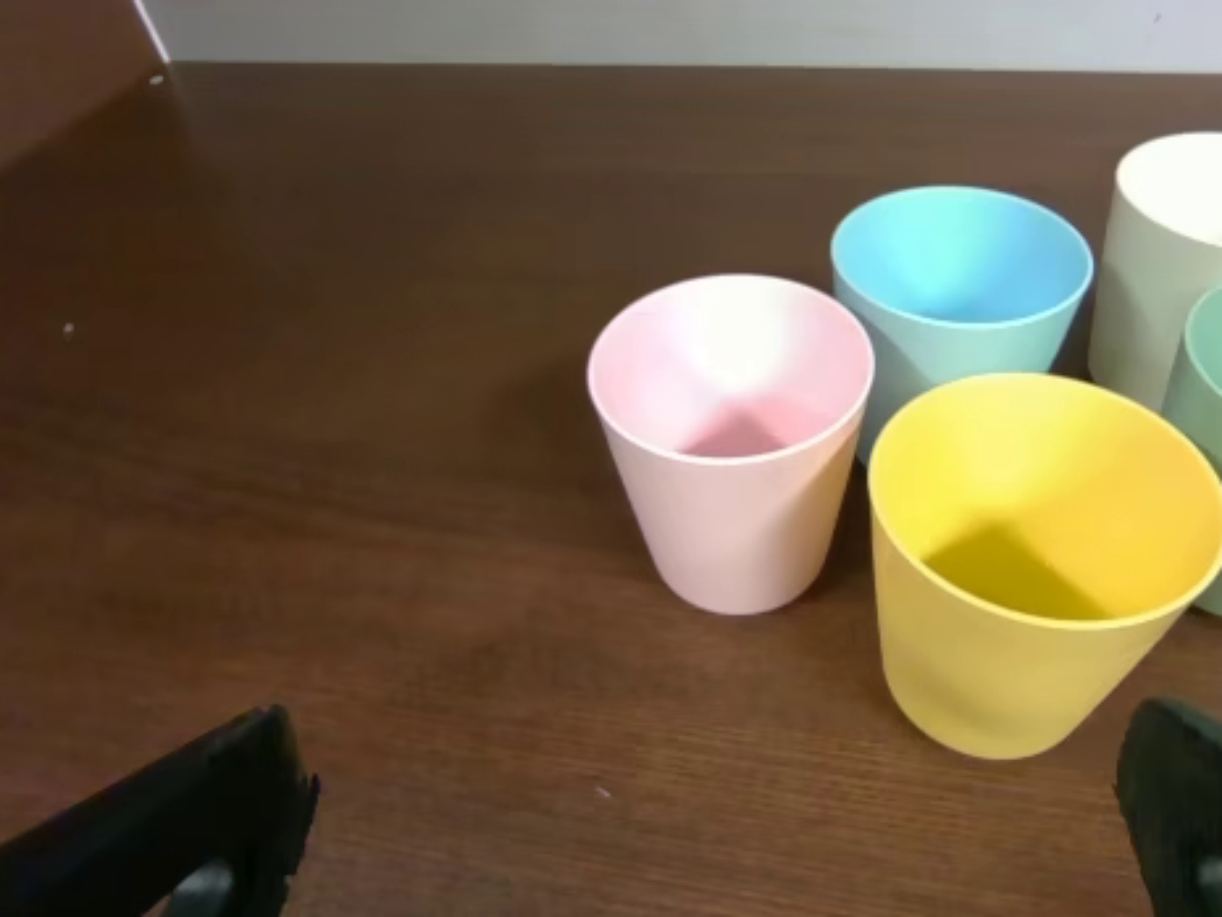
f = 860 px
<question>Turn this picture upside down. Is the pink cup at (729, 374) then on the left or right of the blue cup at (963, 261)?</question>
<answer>Right.</answer>
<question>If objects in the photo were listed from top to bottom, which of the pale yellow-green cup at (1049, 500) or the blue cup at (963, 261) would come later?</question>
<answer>The pale yellow-green cup.</answer>
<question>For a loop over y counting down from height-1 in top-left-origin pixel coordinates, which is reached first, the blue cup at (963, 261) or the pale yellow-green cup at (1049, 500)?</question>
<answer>The pale yellow-green cup.</answer>
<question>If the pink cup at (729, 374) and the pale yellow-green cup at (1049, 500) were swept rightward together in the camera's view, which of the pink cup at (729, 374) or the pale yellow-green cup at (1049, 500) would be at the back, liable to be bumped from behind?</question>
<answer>The pink cup.</answer>
